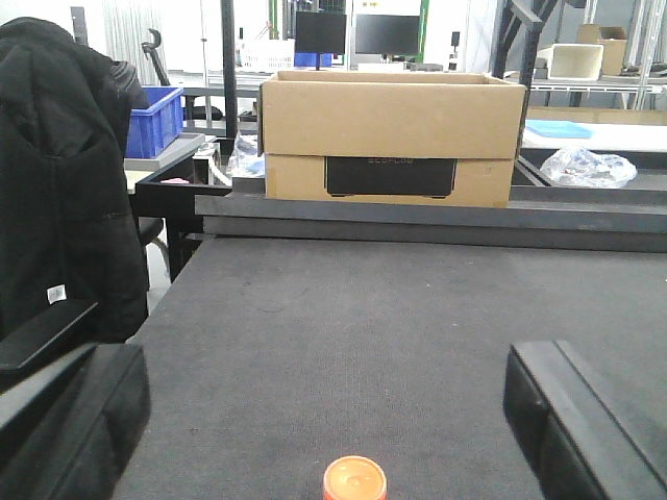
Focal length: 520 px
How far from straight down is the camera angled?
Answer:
66°
